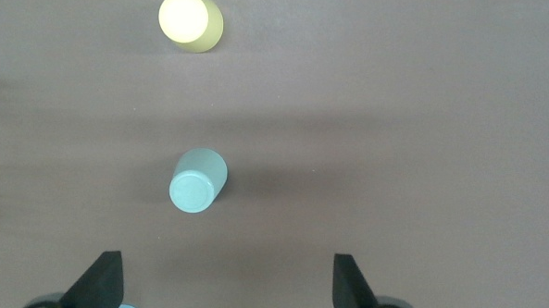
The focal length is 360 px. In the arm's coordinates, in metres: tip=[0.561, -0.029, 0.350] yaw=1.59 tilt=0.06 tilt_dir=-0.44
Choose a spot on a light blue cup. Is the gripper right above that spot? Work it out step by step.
Light blue cup: pixel (200, 176)
Spot straight below the gripper: (251, 132)
Offset right in the image ≈ -0.061 m
Offset up in the image ≈ -0.039 m
Image right, in the arm's axes = (cos(yaw), sin(yaw)) = (cos(1.59), sin(1.59)) = (-0.019, 1.000)
Image up, in the arm's axes = (-sin(yaw), cos(yaw)) = (-1.000, -0.019)
Move = offset right · image right + offset up · image up = -0.061 · (-0.019, 1.000) + (-0.039) · (-1.000, -0.019) = (0.040, -0.060) m
New position = tip + move = (0.561, -0.029) + (0.040, -0.060) = (0.601, -0.089) m
Length of the move = √(0.040² + (-0.060)²) = 0.072 m
Lined up (within 0.02 m)? 0.072 ≥ 0.02, so no
